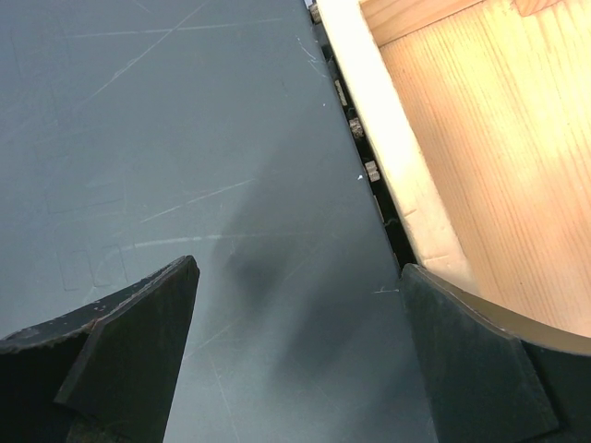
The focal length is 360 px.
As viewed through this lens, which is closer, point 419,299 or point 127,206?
point 419,299

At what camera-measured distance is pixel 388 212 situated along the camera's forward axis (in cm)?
15.9

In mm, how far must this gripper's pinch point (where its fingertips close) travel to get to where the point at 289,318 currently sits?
25

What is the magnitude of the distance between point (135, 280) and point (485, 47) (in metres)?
0.214

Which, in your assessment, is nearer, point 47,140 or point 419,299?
point 419,299

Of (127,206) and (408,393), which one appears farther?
(127,206)

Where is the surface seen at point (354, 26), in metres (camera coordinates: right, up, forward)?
(0.024, 0.085, 0.153)

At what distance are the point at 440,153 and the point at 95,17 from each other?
0.201 metres

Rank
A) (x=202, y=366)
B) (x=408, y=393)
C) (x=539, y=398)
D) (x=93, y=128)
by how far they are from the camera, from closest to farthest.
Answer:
(x=539, y=398), (x=408, y=393), (x=202, y=366), (x=93, y=128)

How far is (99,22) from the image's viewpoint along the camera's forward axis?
196mm

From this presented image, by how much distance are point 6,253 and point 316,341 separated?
0.590 ft

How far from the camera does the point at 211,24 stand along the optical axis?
179 mm

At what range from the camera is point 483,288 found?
0.177m

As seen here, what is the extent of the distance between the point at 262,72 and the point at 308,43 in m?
0.025

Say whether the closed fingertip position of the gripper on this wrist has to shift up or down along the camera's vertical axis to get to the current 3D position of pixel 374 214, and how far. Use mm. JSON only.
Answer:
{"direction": "up", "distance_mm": 24}

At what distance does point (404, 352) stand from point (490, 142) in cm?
11.3

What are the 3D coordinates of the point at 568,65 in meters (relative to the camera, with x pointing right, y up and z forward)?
(0.131, 0.078, 0.175)

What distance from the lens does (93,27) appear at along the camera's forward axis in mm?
197

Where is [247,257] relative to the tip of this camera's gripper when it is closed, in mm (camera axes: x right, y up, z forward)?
(-22, 4, 18)

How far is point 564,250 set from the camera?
0.559 feet

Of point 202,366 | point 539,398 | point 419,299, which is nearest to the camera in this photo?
point 539,398

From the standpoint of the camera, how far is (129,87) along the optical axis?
18.8cm

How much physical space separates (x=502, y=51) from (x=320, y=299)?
0.509ft

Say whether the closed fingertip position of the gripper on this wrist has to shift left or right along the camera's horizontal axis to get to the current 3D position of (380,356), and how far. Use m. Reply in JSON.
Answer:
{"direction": "right", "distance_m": 0.036}

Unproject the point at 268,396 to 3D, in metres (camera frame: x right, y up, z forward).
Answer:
(-0.014, -0.076, 0.160)

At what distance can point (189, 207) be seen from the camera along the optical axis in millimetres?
175

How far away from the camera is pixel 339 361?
0.506 ft
